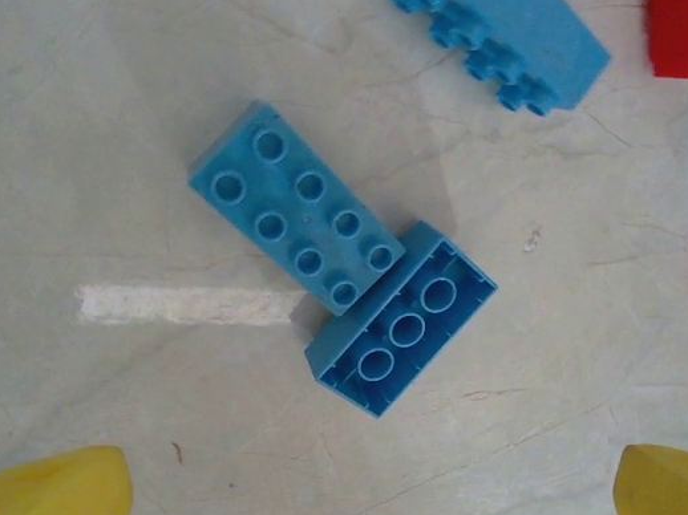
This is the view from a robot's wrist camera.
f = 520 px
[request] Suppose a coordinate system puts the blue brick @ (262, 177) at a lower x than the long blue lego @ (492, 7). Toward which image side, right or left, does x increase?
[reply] right
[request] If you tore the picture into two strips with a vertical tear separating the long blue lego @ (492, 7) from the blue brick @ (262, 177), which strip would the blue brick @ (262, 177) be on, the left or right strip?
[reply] left
